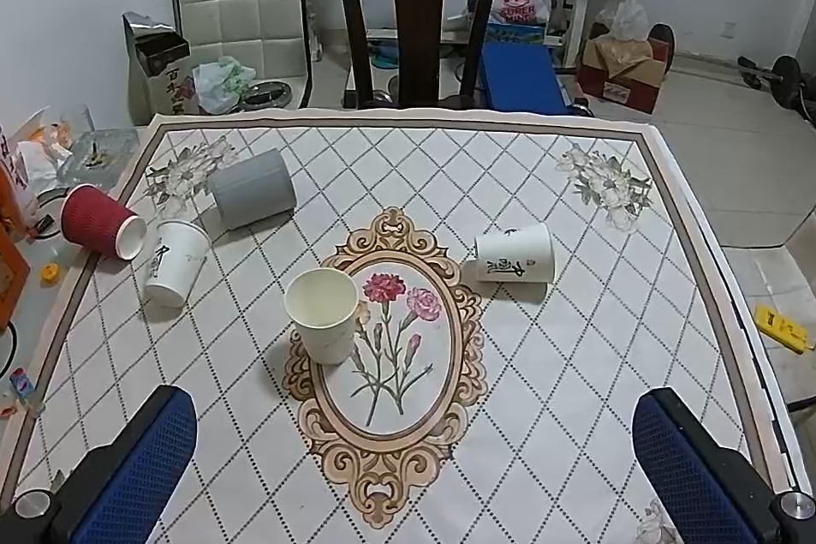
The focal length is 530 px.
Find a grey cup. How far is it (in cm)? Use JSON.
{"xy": [252, 193], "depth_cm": 65.0}
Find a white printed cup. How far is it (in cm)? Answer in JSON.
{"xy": [514, 254], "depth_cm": 59.8}
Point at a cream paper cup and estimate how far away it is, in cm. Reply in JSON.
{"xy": [323, 316], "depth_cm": 50.5}
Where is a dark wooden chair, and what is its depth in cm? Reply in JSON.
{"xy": [418, 1], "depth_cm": 131.6}
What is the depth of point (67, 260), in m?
0.65
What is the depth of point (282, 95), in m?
1.47
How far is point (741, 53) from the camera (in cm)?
252.6
